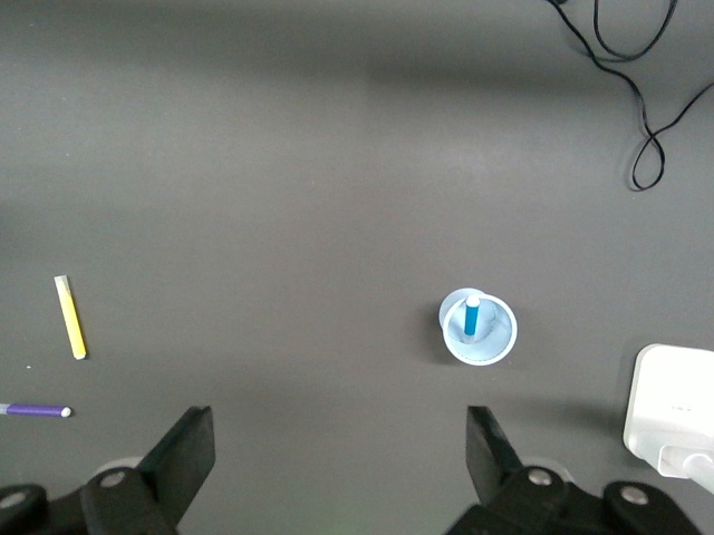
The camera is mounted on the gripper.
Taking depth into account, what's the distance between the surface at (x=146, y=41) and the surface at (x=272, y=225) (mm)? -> 322 mm
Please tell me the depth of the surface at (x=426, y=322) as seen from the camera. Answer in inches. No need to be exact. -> 25 in
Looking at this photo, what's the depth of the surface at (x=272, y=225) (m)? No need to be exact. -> 0.63 m
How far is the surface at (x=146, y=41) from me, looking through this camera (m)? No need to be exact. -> 0.62 m
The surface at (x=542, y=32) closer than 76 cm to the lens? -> Yes
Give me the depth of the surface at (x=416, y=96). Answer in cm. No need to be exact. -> 60 cm
